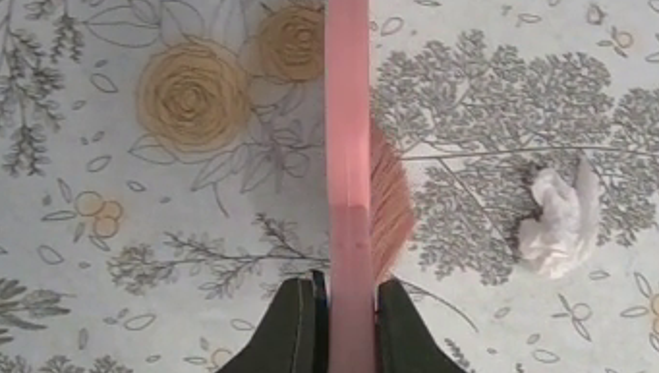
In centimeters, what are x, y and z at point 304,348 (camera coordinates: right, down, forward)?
(-0.3, 2.0, 10.5)

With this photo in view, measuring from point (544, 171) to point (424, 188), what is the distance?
0.043 m

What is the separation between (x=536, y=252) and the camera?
293 millimetres

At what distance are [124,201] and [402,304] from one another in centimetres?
18.9

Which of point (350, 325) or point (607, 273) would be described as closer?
point (350, 325)

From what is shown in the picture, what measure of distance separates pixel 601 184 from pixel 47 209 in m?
0.198

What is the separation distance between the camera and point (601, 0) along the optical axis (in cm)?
29.3

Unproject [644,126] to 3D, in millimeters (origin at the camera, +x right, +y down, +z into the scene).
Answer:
(115, -22, 298)

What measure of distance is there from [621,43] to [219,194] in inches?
6.05

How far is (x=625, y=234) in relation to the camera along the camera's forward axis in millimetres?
301

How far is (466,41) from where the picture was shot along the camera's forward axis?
0.293 metres

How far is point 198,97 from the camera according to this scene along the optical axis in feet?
0.956

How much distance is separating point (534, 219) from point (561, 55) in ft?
0.196

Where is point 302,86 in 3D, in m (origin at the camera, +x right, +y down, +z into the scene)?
(-0.009, -0.035, 0.293)

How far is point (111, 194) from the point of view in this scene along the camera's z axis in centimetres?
29.3

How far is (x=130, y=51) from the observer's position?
0.289 meters

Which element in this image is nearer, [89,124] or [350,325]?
[350,325]

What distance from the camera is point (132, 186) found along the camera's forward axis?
0.963 feet

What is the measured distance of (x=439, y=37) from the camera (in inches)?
11.52

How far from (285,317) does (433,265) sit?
7.33 inches
